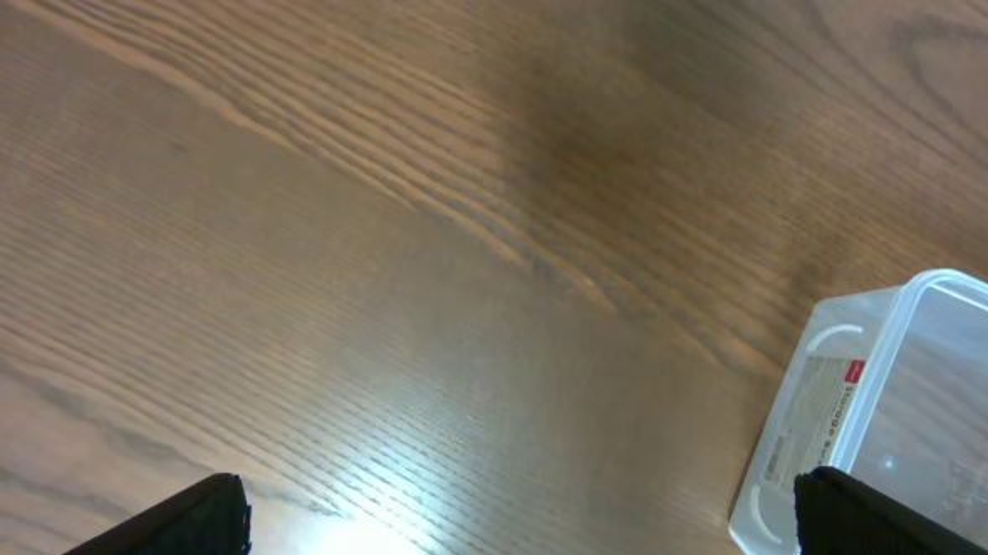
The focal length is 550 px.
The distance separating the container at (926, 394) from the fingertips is 14.3 in.
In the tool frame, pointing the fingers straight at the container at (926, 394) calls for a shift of 9.9 in to the right and 5.4 in down.
